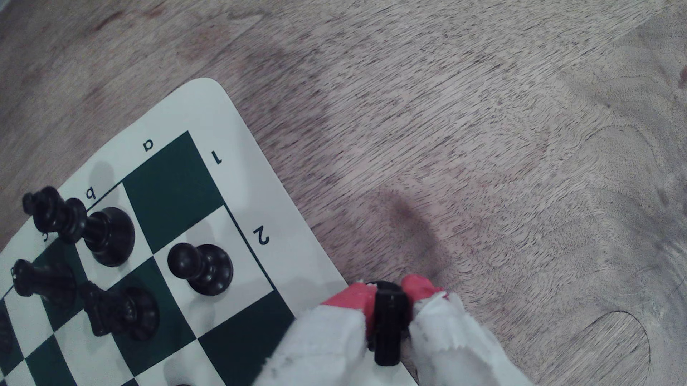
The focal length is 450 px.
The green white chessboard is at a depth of 165 mm.
